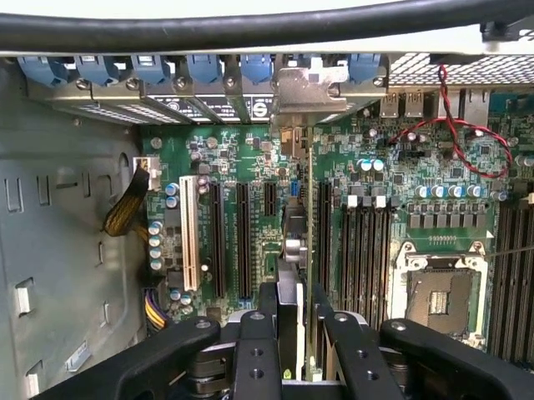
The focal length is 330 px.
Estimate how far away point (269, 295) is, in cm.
13.3
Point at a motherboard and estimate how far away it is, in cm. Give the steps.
Position in the image: (406, 228)
Edge pixels: (149, 240), (502, 221)
Size in pixels = sqrt((502 - 149)^2 + (240 - 221)^2) = 354 px
Physical size ≈ 27.5 cm
Depth = focal length * physical size / size in pixels = 330 * 27.5 / 354 = 25.6 cm
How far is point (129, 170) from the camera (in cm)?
24.0
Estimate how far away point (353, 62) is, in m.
0.12
